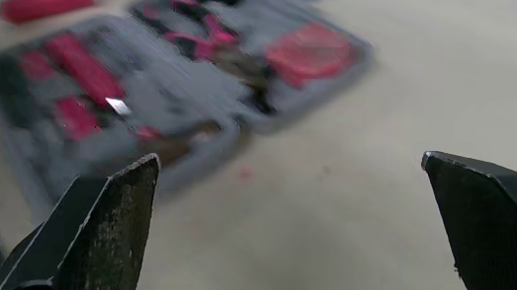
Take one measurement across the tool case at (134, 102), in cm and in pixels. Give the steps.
True span ≈ 25.2 cm
Edges: (5, 152), (335, 25)
Apparent span = √((335 − 5)² + (152 − 25)²) = 354 px
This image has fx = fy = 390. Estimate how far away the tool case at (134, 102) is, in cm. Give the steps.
Depth = focal length × true span ÷ apparent span = 390 × 25.2 ÷ 354 = 27.8 cm
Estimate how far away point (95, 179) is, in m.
0.073
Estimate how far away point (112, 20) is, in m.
0.328
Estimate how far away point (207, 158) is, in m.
0.222
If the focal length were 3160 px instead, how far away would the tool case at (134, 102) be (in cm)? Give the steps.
Depth = focal length × true span ÷ apparent span = 3160 × 25.2 ÷ 354 = 224.9 cm
